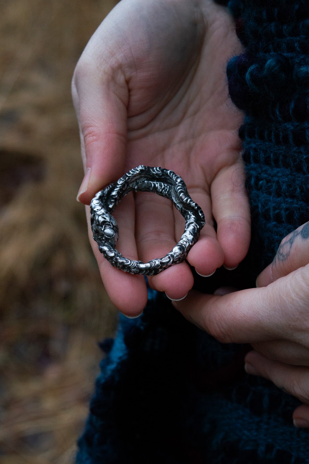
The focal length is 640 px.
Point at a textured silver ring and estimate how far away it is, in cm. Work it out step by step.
Location: (155, 186)
Edges: (93, 232), (194, 201)
Span in pixels = sqrt((194 - 93)**2 + (232 - 201)**2) = 106 px
Actual span ~ 6.1 cm
Distance = focal length * actual span / span in pixels = 640 * 6.1 / 106 = 36.8 cm
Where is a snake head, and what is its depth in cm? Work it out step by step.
Location: (108, 229)
Edges: (104, 213), (114, 247)
Span in pixels = sqrt((114 - 104)**2 + (247 - 213)**2) = 35 px
Actual span ~ 2.0 cm
Distance = focal length * actual span / span in pixels = 640 * 2.0 / 35 = 36.6 cm
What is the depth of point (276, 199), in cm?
36.1
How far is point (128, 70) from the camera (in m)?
0.39
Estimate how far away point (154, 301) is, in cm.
38.4
